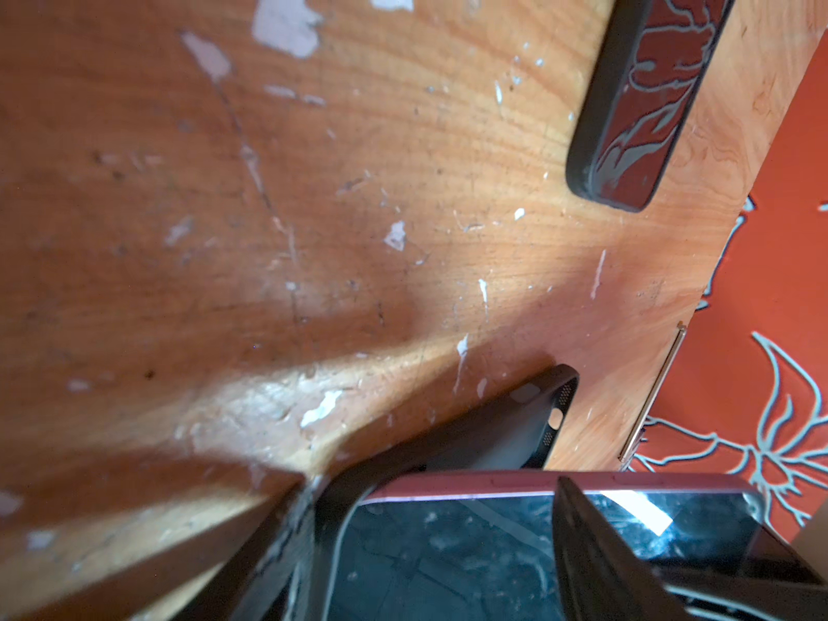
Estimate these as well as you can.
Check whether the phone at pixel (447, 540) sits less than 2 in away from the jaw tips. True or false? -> True.
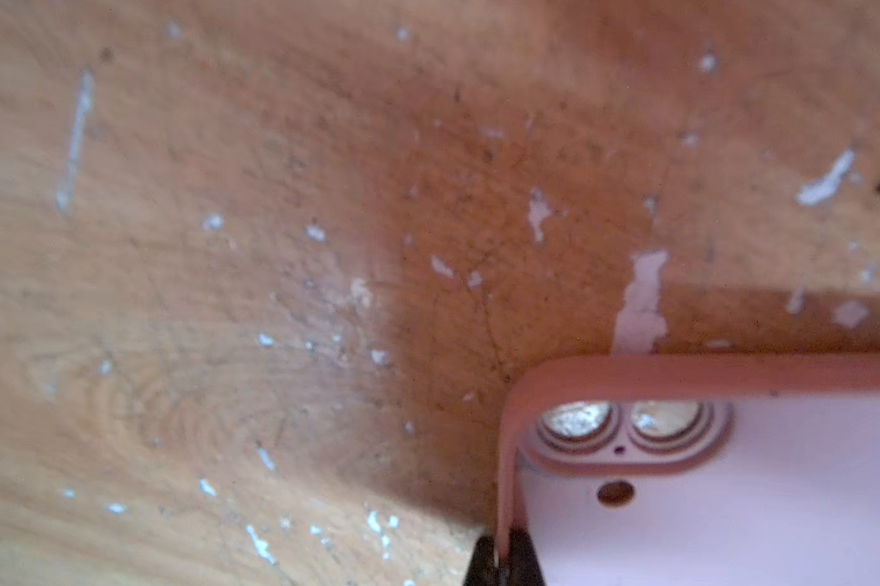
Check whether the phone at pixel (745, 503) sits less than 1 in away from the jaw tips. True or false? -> False.
